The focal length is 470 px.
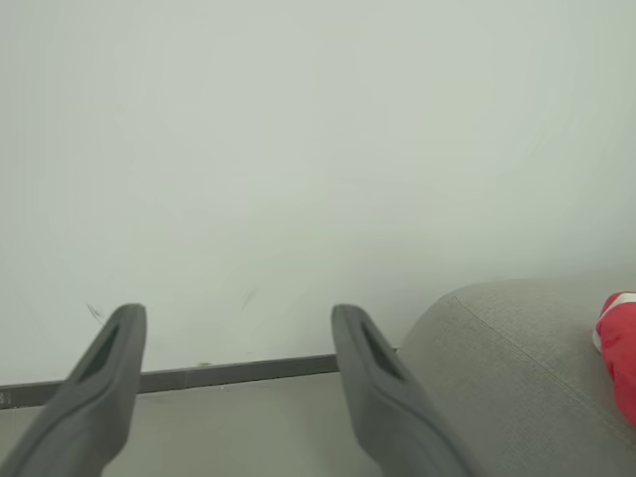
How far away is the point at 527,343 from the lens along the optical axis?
567 mm

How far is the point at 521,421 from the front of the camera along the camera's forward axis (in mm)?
526

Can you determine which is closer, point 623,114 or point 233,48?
point 233,48

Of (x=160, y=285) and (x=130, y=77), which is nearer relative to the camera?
(x=130, y=77)

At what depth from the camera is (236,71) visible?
2.168 feet

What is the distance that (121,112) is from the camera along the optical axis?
2.021 ft

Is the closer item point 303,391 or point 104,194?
point 104,194

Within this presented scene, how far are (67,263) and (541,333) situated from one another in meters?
0.641

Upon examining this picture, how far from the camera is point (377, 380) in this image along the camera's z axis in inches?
3.00

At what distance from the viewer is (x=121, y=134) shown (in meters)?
0.627

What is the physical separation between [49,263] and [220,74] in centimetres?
36.7

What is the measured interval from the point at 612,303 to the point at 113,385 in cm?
58.4

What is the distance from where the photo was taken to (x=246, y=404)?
0.846 meters

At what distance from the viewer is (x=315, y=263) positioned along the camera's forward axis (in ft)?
2.793

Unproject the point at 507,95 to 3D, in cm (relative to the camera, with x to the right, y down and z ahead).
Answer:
(31.7, -24.0, 87.1)

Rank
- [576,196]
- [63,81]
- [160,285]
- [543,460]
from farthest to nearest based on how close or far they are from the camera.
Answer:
[576,196]
[160,285]
[63,81]
[543,460]

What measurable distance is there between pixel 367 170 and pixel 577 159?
470 mm

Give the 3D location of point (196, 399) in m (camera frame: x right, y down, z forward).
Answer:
(-0.223, 0.299, 0.827)

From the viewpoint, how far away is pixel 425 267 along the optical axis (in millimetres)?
968

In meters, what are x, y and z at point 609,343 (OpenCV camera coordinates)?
(0.279, 0.103, 0.481)

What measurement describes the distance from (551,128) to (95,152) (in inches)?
31.53

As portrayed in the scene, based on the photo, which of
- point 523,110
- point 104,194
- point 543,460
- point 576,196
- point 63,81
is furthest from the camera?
point 576,196

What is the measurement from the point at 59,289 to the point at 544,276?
101.0cm
